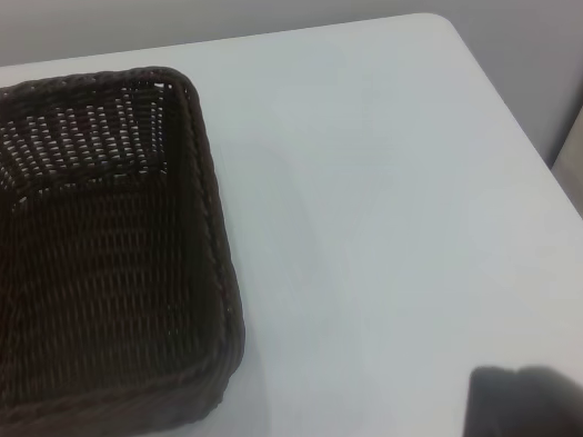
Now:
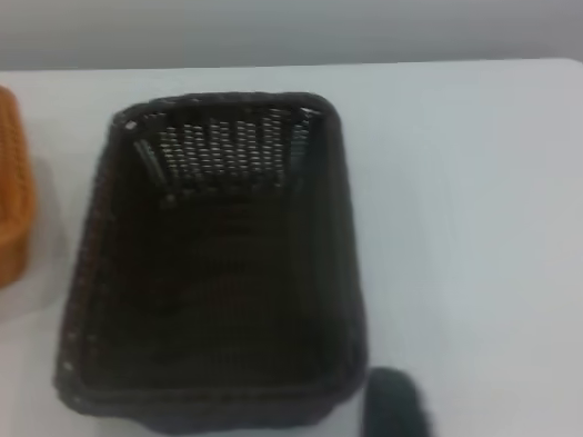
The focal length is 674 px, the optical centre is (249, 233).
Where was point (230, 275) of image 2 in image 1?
[97, 273]
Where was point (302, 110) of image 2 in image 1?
[155, 86]
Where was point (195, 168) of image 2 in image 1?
[47, 164]
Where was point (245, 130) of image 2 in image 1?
[96, 115]
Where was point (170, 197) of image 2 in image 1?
[23, 199]
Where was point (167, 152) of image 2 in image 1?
[11, 150]
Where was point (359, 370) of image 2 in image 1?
[232, 346]
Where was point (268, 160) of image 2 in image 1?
[127, 146]
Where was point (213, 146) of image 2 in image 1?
[63, 137]
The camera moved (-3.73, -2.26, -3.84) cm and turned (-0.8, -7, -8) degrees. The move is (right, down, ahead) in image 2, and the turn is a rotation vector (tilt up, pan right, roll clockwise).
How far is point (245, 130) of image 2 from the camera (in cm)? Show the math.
Same point in image 1: (96, 115)
Lens distortion: small
Corrected for the turn = (96, 115) rotated by (0.8, 7, 8) degrees = (198, 93)
Shift in x = 198 − 245 = -47 px
Pixels from centre = 198 − 249 = -51 px
Depth = (focal length × move right − pixels from centre × move ahead) / shift = (674 × (-3.73) − (-51) × (-3.84)) / (-47) = (-2514.02 − 195.84) / (-47) = -2709.86 / (-47) = 57.7 cm
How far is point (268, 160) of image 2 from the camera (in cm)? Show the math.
Same point in image 1: (127, 146)
Lens distortion: small
Corrected for the turn = (127, 146) rotated by (0.8, 7, 8) degrees = (224, 127)
Shift in x = 224 − 268 = -44 px
Pixels from centre = 224 − 249 = -25 px
Depth = (focal length × move right − pixels from centre × move ahead) / shift = (674 × (-3.73) − (-25) × (-3.84)) / (-44) = (-2514.02 − 96) / (-44) = -2610.02 / (-44) = 59.3 cm
